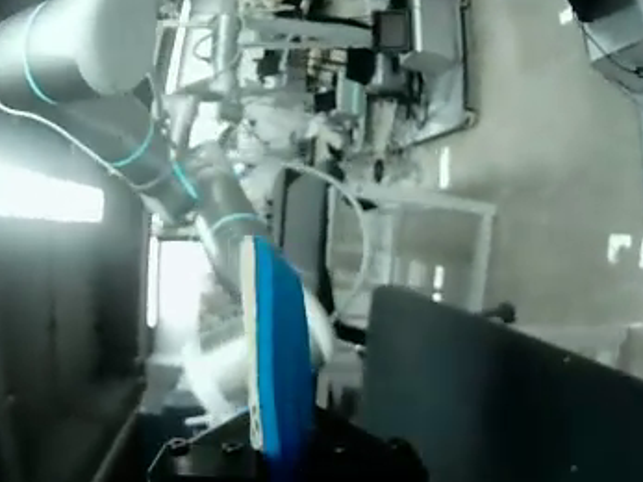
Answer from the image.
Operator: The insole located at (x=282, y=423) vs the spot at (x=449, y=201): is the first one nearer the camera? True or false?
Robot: True.
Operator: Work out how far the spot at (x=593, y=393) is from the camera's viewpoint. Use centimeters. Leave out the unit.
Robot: 22.9
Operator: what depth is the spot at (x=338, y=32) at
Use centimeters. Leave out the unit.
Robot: 182.3
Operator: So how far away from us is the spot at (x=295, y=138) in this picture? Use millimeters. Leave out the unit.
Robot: 5072
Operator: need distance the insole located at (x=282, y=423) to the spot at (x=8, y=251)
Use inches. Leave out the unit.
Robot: 133.8
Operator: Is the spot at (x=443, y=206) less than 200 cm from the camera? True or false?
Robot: True.
